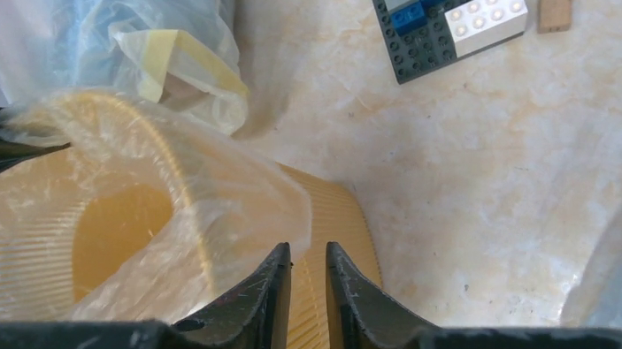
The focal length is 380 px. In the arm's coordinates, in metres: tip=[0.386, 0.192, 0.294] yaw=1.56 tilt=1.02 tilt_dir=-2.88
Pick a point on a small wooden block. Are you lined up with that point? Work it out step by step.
Small wooden block: at (558, 3)
Where the gripper would land if lowered vertically: (420, 238)
Offset right in the picture ~ 0.135 m
Offset up in the picture ~ 0.218 m
Picture right, in the arm's axes = (cos(yaw), sin(yaw)) = (cos(1.56), sin(1.56)) = (0.011, 1.000)
Picture up, in the arm's axes = (-sin(yaw), cos(yaw)) = (-1.000, 0.011)
Move = offset right * picture right + offset up * picture up = 0.135 * (0.011, 1.000) + 0.218 * (-1.000, 0.011) = (-0.217, 0.137) m
Target = tip + move = (0.386, 0.192) + (-0.217, 0.137) = (0.169, 0.329) m
Distance to move = sqrt((-0.217)**2 + 0.137**2) = 0.257 m
Lined up (within 0.02 m)? 0.257 >= 0.02, so no
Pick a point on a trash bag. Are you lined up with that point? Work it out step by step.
Trash bag: at (115, 228)
Where the gripper would land if lowered vertically: (420, 238)
Offset right in the picture ~ -0.228 m
Offset up in the picture ~ 0.009 m
Picture right, in the arm's axes = (cos(yaw), sin(yaw)) = (cos(1.56), sin(1.56)) = (0.011, 1.000)
Picture up, in the arm's axes = (-sin(yaw), cos(yaw)) = (-1.000, 0.011)
Move = offset right * picture right + offset up * picture up = -0.228 * (0.011, 1.000) + 0.009 * (-1.000, 0.011) = (-0.012, -0.228) m
Target = tip + move = (0.386, 0.192) + (-0.012, -0.228) = (0.374, -0.036) m
Distance to move = sqrt((-0.012)**2 + (-0.228)**2) = 0.228 m
Lined up (within 0.02 m)? 0.228 >= 0.02, so no
